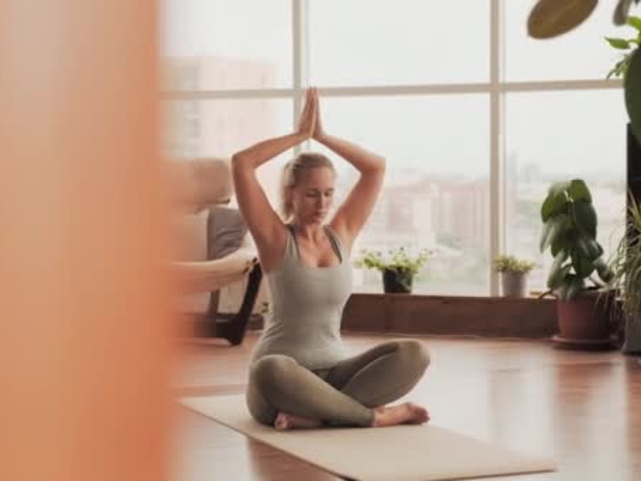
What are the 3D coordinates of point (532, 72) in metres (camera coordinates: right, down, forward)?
(1.21, -0.96, 7.88)

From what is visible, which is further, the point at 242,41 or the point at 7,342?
the point at 242,41

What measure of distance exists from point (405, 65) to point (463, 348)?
6.40ft

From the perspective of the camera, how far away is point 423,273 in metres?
8.14

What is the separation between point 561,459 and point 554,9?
2976mm

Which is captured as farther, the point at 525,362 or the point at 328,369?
the point at 525,362

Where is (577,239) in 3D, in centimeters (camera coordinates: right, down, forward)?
(129, 0, 697)

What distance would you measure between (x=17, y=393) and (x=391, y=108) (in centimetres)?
785

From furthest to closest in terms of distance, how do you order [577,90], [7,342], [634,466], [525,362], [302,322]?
[577,90] → [525,362] → [302,322] → [634,466] → [7,342]

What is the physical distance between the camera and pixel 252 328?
8039 mm

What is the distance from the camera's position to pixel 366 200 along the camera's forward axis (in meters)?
4.77

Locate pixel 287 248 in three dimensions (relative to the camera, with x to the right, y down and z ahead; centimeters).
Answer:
(-11, 3, 456)

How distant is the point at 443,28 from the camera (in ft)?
26.6

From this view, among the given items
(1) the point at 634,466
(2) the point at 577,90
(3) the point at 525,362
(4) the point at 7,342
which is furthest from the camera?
(2) the point at 577,90

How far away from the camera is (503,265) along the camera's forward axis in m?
7.71

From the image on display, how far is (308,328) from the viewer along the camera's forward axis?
4536 millimetres

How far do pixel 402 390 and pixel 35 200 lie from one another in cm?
418

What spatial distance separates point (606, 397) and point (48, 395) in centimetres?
503

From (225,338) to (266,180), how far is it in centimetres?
160

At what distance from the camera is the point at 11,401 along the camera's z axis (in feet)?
1.37

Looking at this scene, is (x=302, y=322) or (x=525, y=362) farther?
(x=525, y=362)

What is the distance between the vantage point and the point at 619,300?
6913 mm

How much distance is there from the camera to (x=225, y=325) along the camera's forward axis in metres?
7.25
